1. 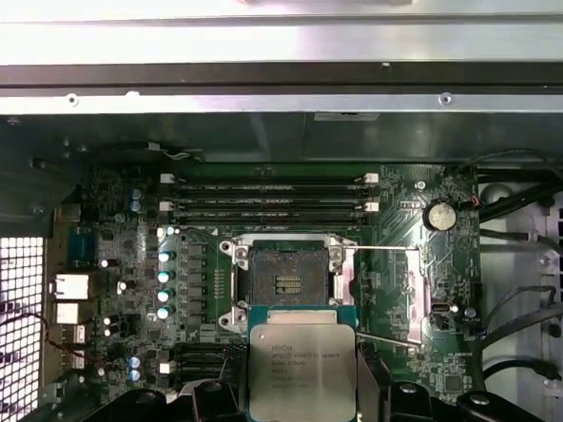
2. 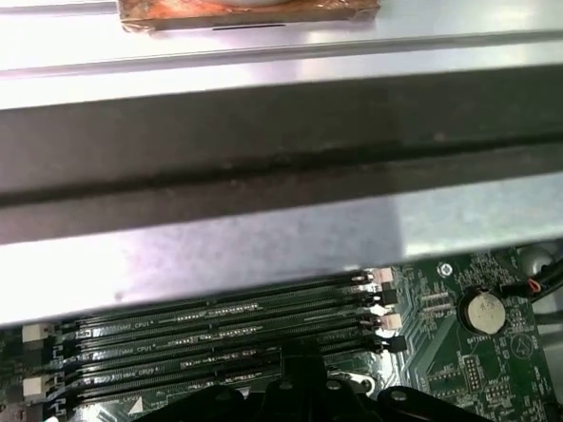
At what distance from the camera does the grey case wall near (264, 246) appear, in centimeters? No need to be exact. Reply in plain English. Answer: It's about 3 centimeters away.
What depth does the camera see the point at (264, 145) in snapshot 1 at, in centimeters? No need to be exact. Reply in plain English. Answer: Depth: 23 centimeters.
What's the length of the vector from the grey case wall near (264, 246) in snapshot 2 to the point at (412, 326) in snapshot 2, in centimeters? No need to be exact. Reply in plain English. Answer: About 17 centimeters.
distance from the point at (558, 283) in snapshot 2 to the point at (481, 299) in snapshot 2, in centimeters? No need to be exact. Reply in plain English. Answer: Around 6 centimeters, point to point.
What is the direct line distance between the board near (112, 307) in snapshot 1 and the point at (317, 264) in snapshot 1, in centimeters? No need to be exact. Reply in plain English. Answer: Just about 16 centimeters.
